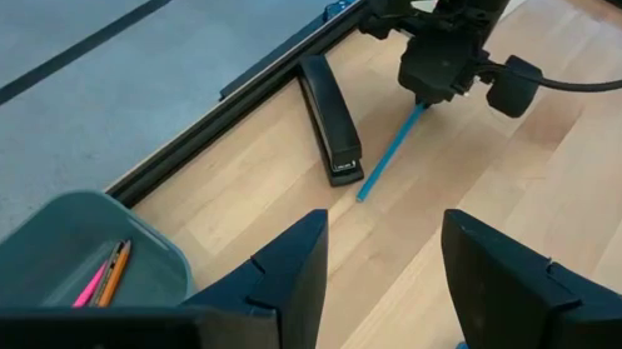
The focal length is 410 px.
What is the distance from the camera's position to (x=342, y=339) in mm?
356

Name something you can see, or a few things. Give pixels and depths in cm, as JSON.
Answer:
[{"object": "blue-grey bin", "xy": [64, 252], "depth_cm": 37.1}, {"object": "orange pencil", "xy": [115, 274], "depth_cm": 38.0}]

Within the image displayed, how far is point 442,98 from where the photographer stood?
0.35m

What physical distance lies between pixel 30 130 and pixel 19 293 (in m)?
1.42

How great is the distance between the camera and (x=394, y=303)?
368mm

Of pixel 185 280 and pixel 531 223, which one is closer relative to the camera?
pixel 185 280

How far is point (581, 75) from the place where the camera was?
48.6 cm

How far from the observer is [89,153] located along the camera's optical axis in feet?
4.84

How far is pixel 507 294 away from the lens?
67 millimetres

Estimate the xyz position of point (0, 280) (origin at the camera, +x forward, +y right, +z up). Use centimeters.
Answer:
(33.9, -24.0, -8.2)

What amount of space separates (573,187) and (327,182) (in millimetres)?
268

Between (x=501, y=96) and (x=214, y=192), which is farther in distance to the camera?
(x=214, y=192)

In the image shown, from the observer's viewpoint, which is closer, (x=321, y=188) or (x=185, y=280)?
(x=185, y=280)

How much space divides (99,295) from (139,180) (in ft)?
0.36

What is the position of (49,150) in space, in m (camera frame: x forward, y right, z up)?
(1.487, -0.904, 0.084)

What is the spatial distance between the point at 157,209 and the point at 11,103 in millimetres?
1538

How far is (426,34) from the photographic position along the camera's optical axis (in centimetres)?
34.9

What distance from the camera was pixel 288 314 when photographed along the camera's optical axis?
7.0cm
